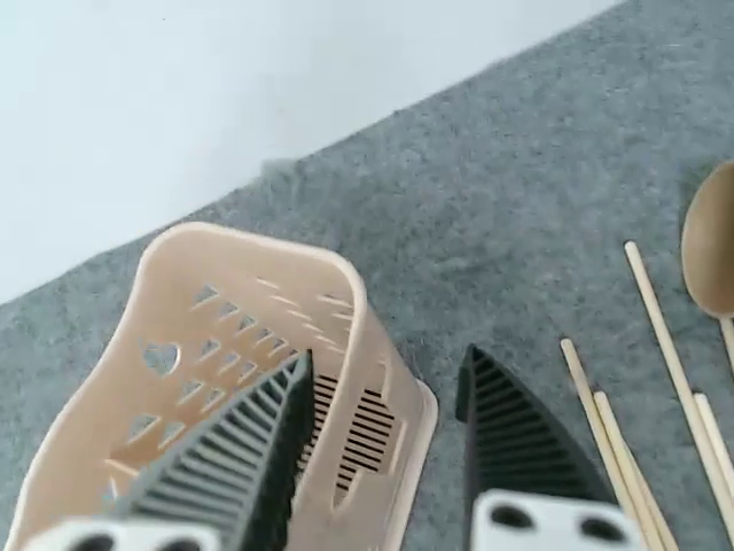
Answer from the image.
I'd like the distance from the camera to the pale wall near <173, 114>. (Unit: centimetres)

32.7 centimetres

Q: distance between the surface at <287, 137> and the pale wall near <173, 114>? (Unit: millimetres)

73 millimetres

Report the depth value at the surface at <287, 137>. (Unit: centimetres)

35.5 centimetres

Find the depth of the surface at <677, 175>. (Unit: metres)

0.293 metres

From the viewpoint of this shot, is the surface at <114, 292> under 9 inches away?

No

